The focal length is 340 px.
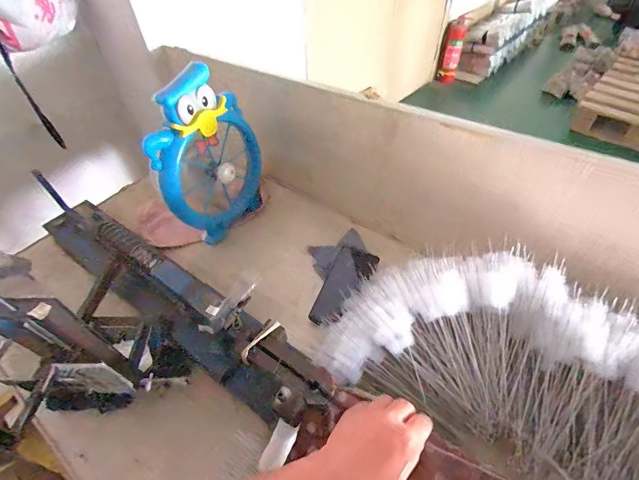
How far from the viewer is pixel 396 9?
6.620 feet

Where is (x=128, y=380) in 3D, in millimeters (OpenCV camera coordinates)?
(-236, 173, 414)

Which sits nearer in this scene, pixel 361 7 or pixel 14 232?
pixel 14 232

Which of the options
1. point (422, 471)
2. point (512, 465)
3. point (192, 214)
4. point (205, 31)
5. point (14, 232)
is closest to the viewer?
point (422, 471)

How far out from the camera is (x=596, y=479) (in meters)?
0.394

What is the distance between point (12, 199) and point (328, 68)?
1.594 metres

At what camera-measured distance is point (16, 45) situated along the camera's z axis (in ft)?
2.228

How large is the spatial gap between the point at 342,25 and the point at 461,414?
1901 mm

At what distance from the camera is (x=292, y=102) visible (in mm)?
729

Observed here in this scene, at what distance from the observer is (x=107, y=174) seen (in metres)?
1.069

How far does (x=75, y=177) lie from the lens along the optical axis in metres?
0.975

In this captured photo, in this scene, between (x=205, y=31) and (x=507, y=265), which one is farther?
(x=205, y=31)

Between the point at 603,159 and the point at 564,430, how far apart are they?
0.345 m

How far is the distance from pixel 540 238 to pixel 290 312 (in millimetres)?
435

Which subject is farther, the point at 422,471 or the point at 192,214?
the point at 192,214

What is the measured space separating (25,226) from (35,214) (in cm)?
6.6

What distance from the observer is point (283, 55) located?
1.510m

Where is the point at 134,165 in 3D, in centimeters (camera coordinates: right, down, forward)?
(-64.5, -25.8, 116.8)

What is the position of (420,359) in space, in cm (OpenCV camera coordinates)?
(13.0, 15.4, 43.3)

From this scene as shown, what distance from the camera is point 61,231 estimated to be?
2.429 ft

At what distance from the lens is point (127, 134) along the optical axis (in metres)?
1.082

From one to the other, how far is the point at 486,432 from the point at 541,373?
0.103 m

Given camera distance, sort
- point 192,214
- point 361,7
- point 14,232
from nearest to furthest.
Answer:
point 192,214 < point 14,232 < point 361,7
